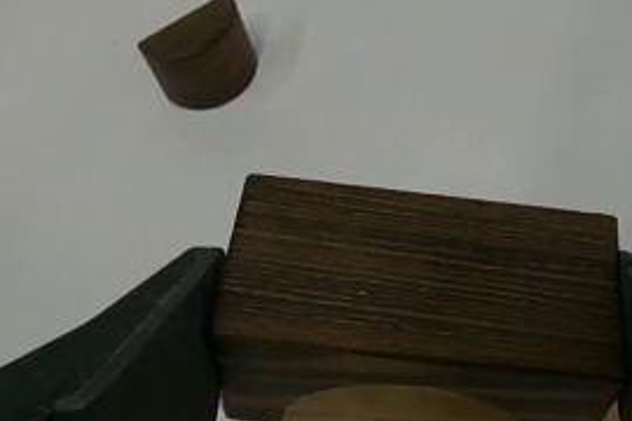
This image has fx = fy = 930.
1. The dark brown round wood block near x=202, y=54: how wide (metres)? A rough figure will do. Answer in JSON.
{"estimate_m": 0.03}
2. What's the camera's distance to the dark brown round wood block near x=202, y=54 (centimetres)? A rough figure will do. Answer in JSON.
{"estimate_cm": 30}
